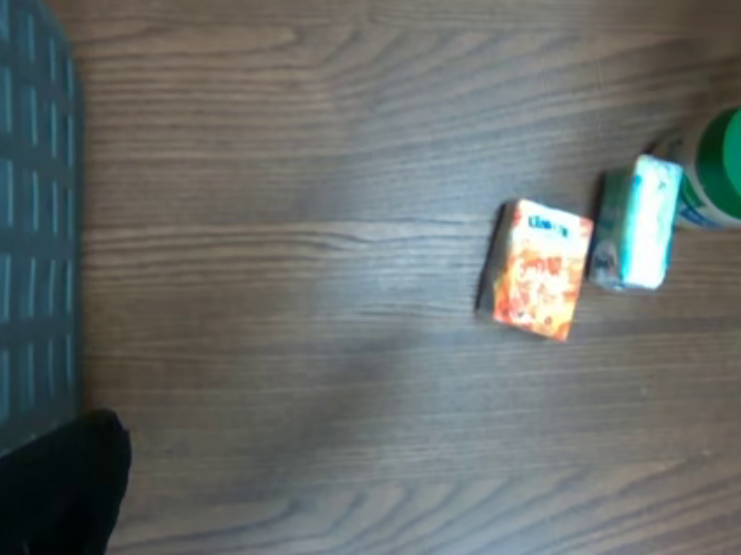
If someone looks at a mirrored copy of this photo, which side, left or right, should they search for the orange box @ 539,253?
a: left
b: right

a: left

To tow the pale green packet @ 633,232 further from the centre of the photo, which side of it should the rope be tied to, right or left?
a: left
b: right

b: right

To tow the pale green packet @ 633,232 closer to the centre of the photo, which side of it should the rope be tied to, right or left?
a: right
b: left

b: left

